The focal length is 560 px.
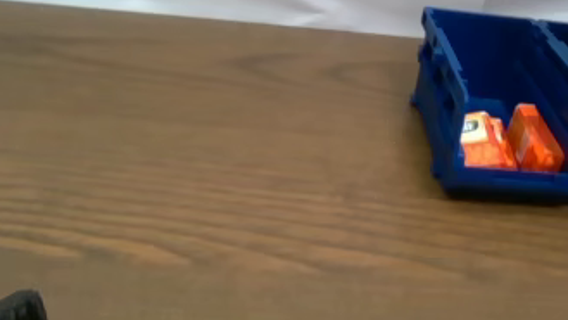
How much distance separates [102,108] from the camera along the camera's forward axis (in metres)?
0.455

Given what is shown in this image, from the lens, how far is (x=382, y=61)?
0.559m

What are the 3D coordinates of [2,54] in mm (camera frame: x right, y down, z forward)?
(-255, -96, 511)

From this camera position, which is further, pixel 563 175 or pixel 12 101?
pixel 12 101

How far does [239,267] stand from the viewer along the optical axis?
0.330 metres

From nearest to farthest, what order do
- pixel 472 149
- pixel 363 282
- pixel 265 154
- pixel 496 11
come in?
pixel 363 282
pixel 472 149
pixel 265 154
pixel 496 11

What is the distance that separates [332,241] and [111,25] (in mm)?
361

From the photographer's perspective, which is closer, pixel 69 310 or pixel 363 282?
pixel 69 310

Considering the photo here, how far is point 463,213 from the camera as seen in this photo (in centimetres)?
38.2

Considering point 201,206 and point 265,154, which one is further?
point 265,154

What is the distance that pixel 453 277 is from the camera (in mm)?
335

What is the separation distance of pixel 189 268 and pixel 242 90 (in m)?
0.207

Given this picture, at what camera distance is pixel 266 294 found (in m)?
0.316

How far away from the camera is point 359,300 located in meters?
0.317

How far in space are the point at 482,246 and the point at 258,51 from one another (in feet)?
0.991

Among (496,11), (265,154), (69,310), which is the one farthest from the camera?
(496,11)

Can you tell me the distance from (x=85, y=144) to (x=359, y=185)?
20.1 centimetres

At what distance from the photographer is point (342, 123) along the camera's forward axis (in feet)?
1.515

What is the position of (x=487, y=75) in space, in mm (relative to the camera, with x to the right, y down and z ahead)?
(182, -76, 489)

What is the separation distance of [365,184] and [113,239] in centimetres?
17.2

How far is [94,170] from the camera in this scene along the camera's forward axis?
0.391 metres

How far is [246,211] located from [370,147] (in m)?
0.122

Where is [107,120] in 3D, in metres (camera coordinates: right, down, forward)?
(-0.137, -0.031, 0.441)
